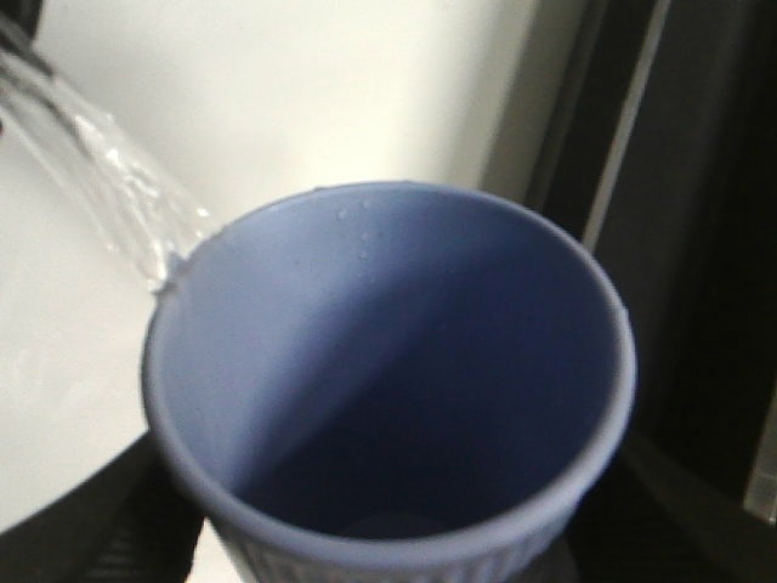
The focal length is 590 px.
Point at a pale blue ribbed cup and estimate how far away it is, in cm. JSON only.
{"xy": [390, 364], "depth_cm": 16.4}
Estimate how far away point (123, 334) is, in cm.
34.5
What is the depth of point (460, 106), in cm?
35.2
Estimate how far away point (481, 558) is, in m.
0.078
